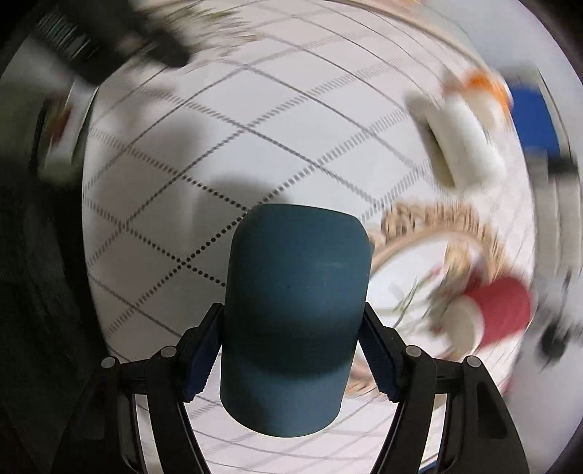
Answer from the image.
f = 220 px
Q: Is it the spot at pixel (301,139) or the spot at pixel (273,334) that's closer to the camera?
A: Pretty sure it's the spot at pixel (273,334).
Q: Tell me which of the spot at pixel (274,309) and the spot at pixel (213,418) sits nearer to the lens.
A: Going with the spot at pixel (274,309).
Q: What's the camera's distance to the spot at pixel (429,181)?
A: Roughly 0.182 m from the viewpoint.
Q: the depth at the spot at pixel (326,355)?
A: About 0.082 m from the camera.
